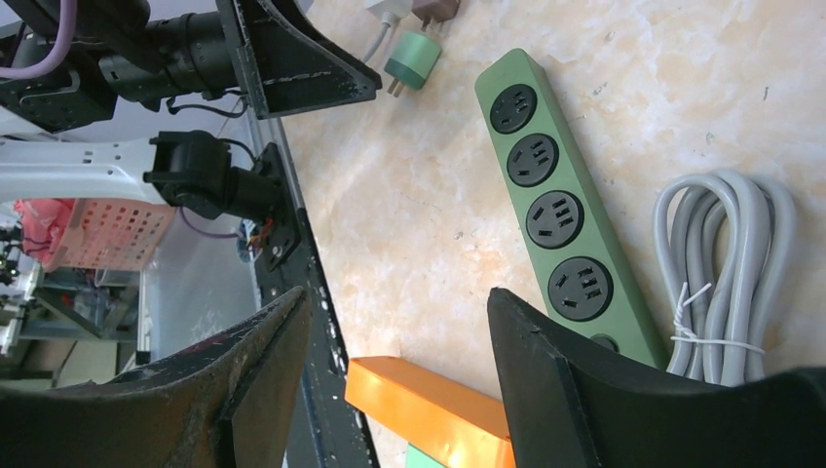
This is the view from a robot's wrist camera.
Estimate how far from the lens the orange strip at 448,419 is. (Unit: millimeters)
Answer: I'd estimate 245 mm.
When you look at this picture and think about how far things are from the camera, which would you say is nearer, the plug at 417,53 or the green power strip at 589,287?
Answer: Should be the green power strip.
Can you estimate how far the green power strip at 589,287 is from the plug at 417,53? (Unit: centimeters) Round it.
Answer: Around 28 cm, point to point.
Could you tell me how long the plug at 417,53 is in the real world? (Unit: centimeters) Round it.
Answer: I'd say 6 cm.
